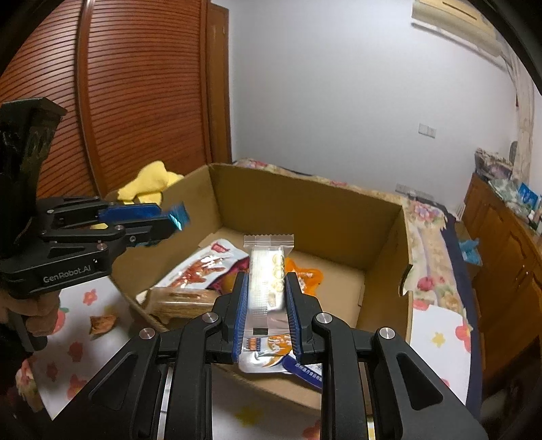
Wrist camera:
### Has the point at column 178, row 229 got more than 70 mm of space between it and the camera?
Yes.

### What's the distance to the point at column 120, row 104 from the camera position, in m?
The depth is 0.591 m.

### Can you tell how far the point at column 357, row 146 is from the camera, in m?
Approximately 1.646 m.

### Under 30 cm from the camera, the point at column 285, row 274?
Yes.

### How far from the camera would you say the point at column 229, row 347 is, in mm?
It's 67 mm away.

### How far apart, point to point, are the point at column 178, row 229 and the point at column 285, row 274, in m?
Somewhere around 0.099 m.

